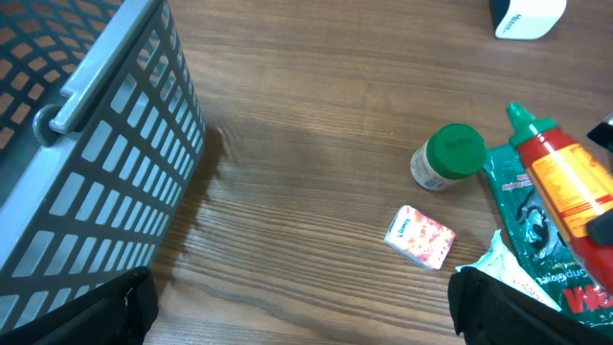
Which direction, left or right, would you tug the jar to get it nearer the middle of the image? left
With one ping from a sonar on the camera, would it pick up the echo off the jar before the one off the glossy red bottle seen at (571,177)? no
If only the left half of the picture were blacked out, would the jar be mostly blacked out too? no
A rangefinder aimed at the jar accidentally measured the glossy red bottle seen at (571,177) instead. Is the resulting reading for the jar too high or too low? too low
